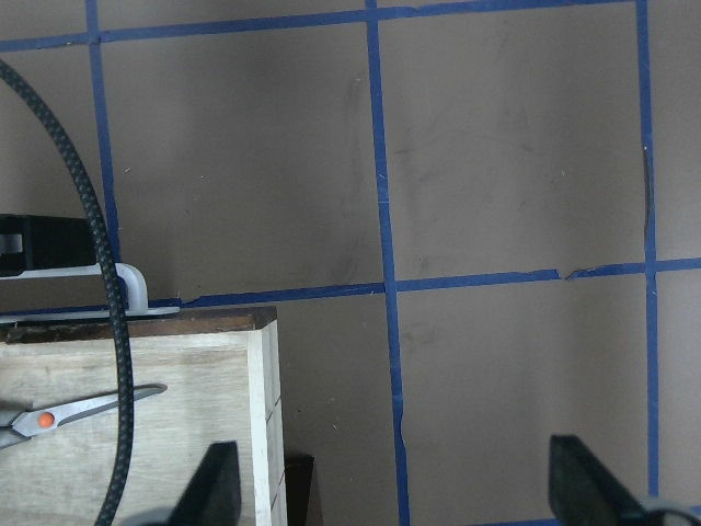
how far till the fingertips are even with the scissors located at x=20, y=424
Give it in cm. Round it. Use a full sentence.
Along the gripper's pointing direction, the scissors located at x=20, y=424 lies ahead of the fingertips by 18 cm.

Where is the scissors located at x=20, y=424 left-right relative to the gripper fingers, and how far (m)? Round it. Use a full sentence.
Taken left-right from the claw, the scissors located at x=20, y=424 is located 0.24 m left.

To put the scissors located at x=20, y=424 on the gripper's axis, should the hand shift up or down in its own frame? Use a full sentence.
For pointing at the scissors located at x=20, y=424, the required vertical shift in the gripper frame is down.

